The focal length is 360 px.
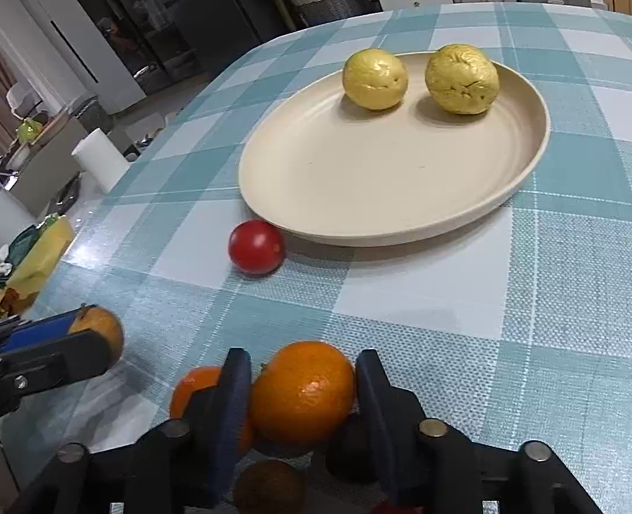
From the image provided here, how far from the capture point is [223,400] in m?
0.09

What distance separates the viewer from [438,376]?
0.429ft

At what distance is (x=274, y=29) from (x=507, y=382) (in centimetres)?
232.5

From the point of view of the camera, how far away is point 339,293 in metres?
0.17

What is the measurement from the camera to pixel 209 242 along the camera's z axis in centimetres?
23.9

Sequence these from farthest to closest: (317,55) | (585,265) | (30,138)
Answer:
(30,138)
(317,55)
(585,265)

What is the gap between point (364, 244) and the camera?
0.537 ft

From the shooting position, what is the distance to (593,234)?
13.7 centimetres

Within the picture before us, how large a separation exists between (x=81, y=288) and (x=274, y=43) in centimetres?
49.4

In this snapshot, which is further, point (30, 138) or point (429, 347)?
point (30, 138)

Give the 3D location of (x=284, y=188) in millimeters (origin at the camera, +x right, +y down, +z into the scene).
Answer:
(-21, -46, 236)

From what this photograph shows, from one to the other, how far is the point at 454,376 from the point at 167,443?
0.11 m

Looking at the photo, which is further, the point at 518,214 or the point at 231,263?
the point at 231,263

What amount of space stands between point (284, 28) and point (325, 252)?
7.365 ft

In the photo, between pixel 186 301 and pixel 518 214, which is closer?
pixel 518 214

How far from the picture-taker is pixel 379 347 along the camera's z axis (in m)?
0.15

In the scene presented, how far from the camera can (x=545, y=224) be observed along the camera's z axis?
15.2 cm

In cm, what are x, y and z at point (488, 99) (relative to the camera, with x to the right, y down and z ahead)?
(11.0, -10.1, 19.3)

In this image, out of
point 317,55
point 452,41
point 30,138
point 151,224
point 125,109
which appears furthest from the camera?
point 125,109

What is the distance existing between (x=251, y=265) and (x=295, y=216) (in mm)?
45

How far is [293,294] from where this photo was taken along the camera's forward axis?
0.602 ft

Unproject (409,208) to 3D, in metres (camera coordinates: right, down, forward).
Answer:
(0.051, -0.026, 0.188)

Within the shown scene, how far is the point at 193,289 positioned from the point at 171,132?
0.996 ft
